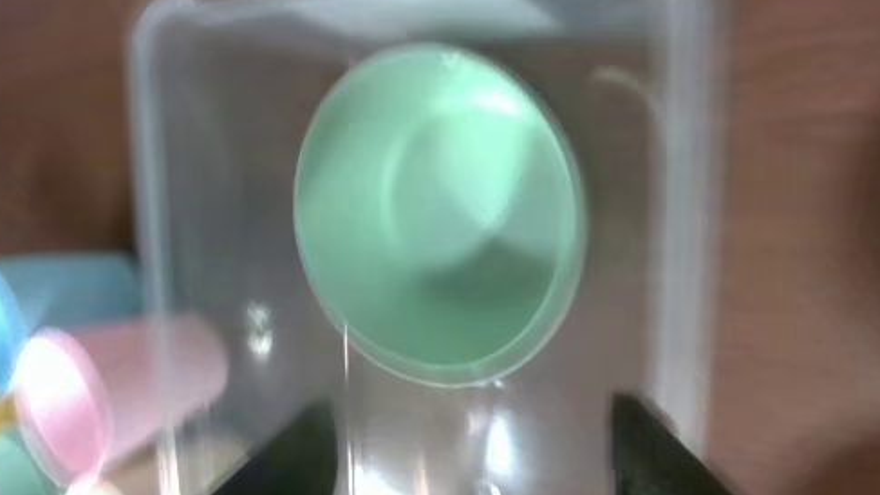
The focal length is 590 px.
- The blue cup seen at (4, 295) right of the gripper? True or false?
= false
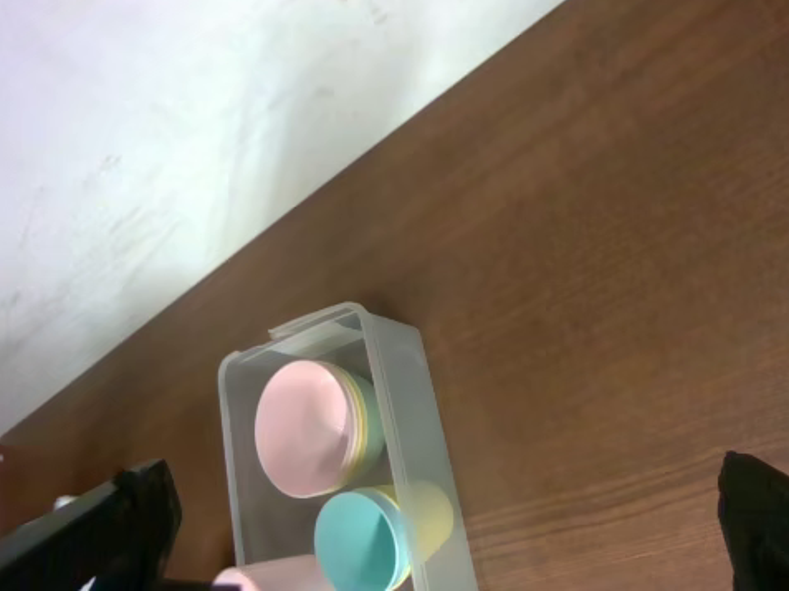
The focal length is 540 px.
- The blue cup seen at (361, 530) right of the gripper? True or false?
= false
